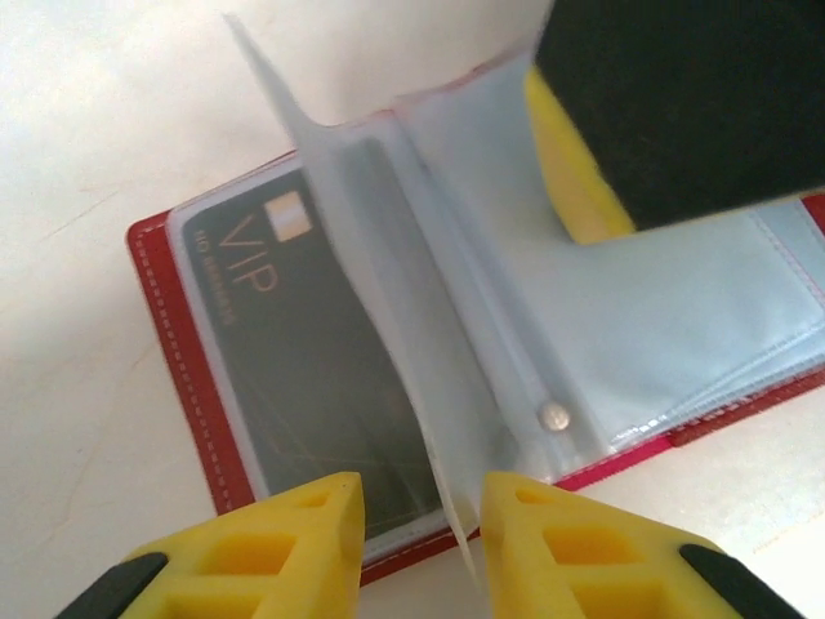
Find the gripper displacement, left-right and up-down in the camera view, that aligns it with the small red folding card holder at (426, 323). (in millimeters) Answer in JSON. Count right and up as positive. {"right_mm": 1, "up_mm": 16}
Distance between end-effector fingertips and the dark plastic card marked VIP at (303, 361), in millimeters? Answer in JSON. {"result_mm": 49}
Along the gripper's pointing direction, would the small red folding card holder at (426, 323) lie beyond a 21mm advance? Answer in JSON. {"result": true}
